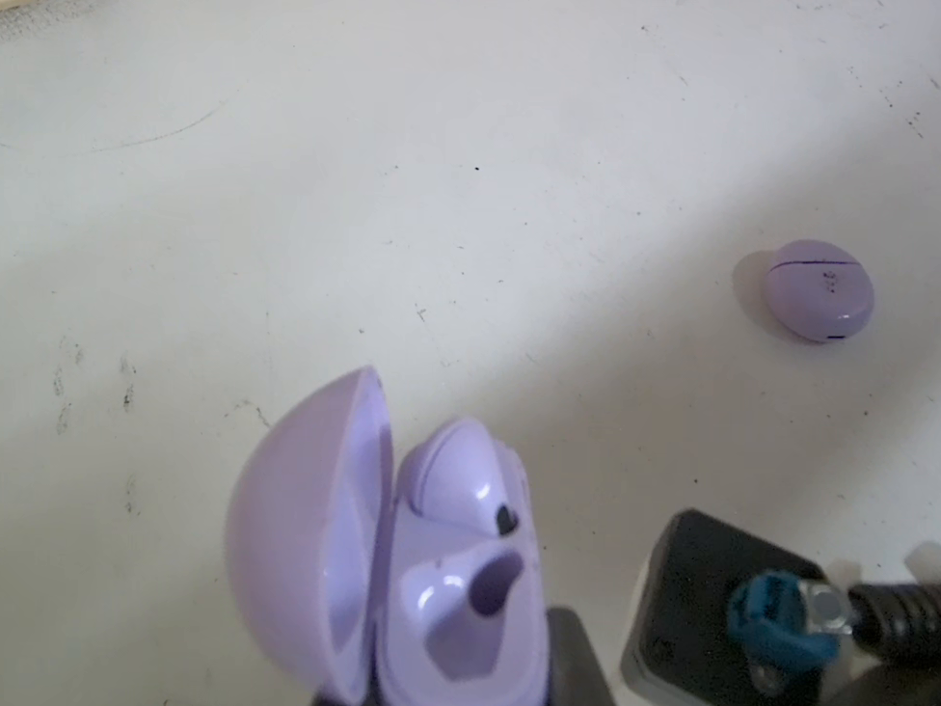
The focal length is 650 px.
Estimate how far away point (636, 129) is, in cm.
38.0
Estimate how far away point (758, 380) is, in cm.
29.6
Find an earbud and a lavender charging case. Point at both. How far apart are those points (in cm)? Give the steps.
Earbud: pixel (457, 482), depth: about 9.3 cm
Lavender charging case: pixel (361, 583), depth: about 7.9 cm
Gap in the image plane: about 1.4 cm
Depth gap = 9.3 - 7.9 = 1.4 cm
Distance = sqrt(gap in the image plane^2 + depth gap^2) = sqrt(1.4^2 + 1.4^2) = 2.0 cm
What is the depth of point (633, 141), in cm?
37.4
